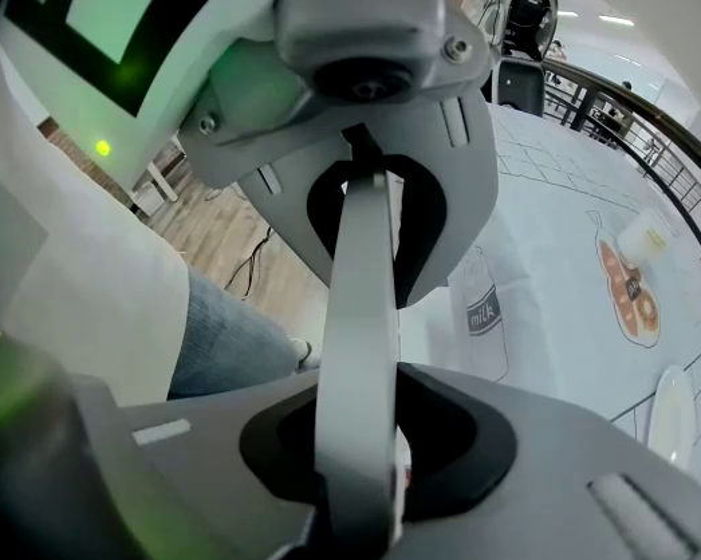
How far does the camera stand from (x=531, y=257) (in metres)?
0.141

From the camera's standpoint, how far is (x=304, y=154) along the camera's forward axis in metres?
0.077

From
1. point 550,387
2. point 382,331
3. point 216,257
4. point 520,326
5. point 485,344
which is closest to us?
point 382,331

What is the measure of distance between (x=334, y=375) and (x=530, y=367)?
17.4 cm

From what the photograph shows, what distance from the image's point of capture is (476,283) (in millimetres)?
235

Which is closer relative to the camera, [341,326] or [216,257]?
[341,326]

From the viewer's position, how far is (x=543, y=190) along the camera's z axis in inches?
7.04

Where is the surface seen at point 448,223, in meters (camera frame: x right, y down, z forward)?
(0.047, -0.027, 0.087)

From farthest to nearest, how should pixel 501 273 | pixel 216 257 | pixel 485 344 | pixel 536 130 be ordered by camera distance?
pixel 216 257 → pixel 536 130 → pixel 485 344 → pixel 501 273

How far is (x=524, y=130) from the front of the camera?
0.880ft

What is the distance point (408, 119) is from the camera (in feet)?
0.194

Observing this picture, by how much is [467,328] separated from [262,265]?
1074 mm

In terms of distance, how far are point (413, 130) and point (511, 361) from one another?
20.6 centimetres

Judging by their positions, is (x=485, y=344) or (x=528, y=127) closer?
(x=485, y=344)

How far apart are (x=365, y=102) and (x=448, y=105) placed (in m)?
0.031

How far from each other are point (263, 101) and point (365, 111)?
0.036 metres

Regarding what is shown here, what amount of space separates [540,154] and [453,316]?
33.9 centimetres

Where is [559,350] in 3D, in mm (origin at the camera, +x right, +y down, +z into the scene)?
(154, 58, 102)

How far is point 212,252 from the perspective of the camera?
1199 millimetres

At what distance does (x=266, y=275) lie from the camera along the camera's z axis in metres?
1.066

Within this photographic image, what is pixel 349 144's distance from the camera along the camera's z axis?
0.072 m

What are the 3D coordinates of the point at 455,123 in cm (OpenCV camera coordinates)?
(3.8, -5.8, 5.6)
